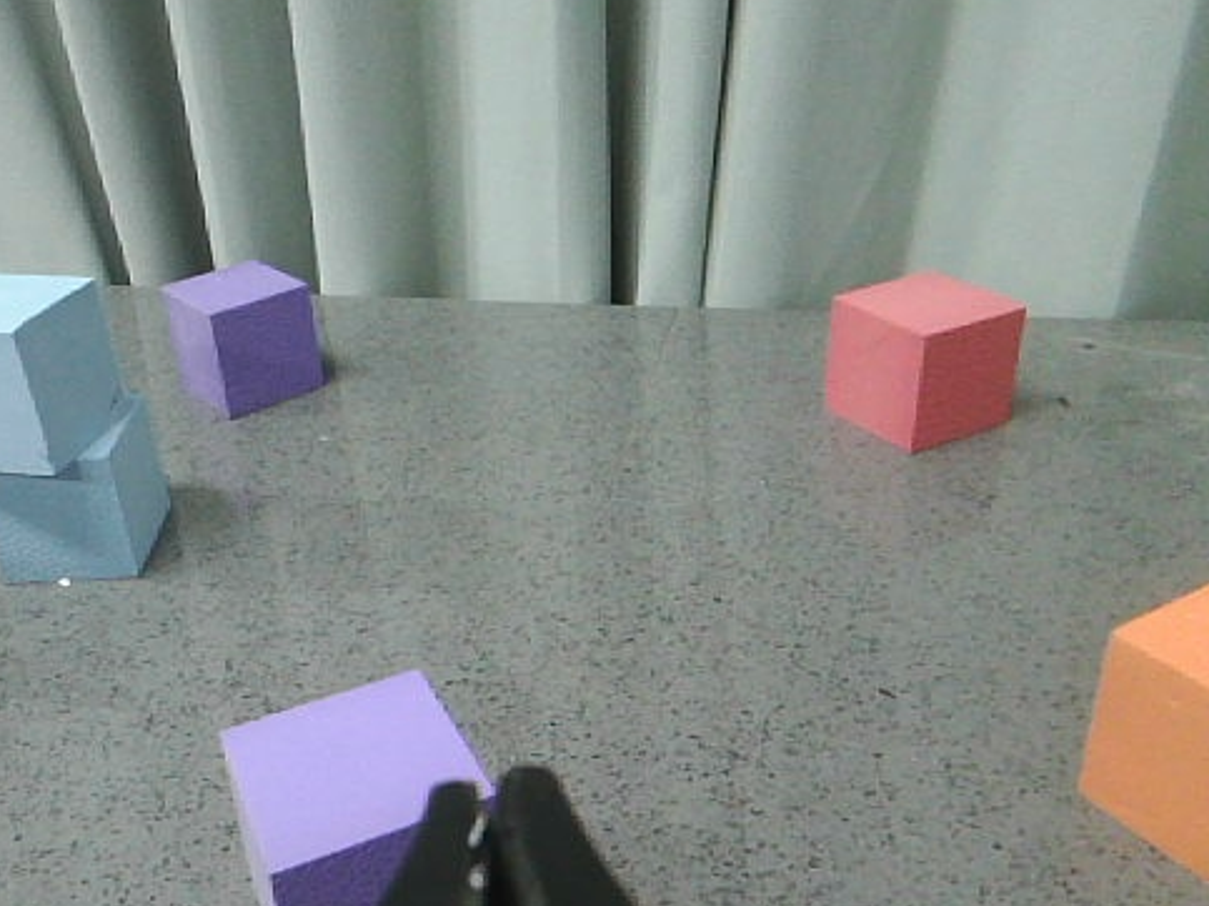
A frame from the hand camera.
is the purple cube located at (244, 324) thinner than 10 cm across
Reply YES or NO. YES
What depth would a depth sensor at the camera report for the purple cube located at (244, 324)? 64.5 cm
